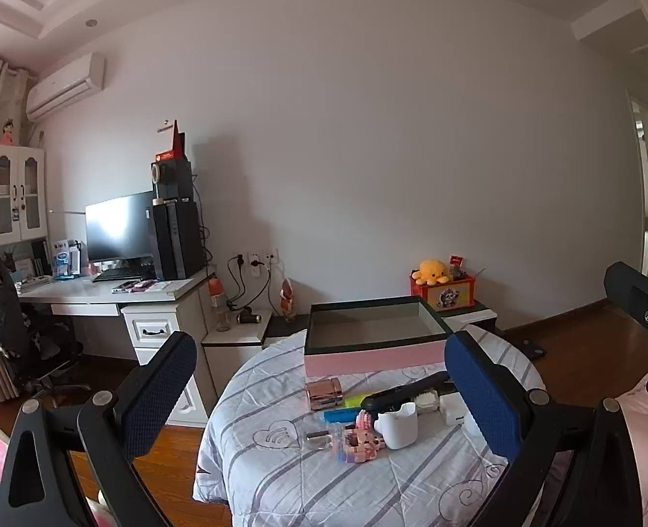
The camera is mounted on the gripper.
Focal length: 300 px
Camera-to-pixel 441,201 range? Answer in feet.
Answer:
5.3 feet
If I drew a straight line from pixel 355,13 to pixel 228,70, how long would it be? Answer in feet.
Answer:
2.9 feet
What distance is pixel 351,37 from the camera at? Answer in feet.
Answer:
4.7 feet
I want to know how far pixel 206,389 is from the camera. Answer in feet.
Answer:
4.2 feet
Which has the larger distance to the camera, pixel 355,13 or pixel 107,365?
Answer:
pixel 107,365
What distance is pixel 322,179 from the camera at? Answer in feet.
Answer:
5.1 feet
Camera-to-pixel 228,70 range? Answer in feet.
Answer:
4.7 feet
